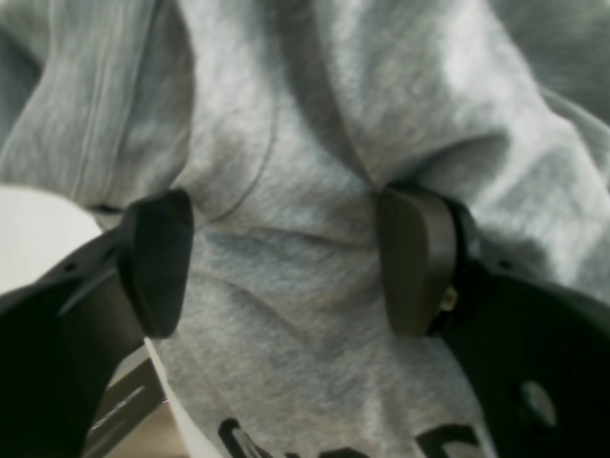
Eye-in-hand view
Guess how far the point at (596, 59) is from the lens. Roughly 9.3 centimetres from the viewpoint.
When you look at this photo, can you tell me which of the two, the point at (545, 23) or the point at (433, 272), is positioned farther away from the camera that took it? That would be the point at (545, 23).
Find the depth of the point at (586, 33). I'd say 9.4 centimetres.
